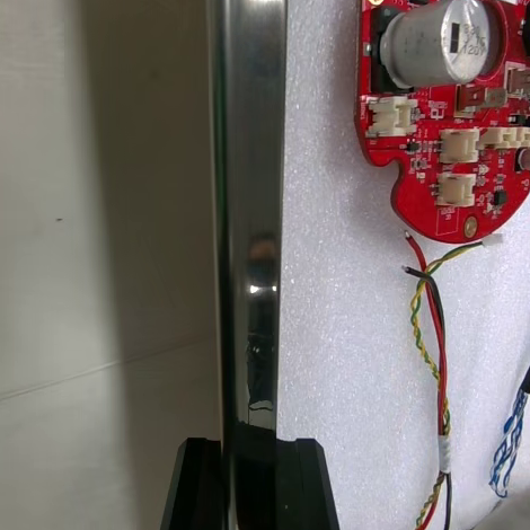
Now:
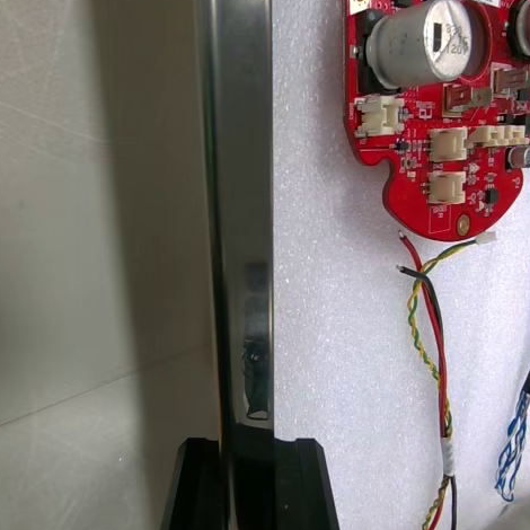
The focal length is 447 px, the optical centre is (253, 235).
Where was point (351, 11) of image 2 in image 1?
moved
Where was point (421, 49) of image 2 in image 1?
moved
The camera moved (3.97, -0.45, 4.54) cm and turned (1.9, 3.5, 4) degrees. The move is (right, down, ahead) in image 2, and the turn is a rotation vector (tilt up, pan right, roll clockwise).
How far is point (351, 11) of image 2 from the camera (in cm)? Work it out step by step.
In image 1: it moved, so can't triangulate
Depth: about 9.3 cm
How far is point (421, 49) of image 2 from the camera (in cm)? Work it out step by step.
In image 1: it moved, so can't triangulate
Depth: about 8.4 cm
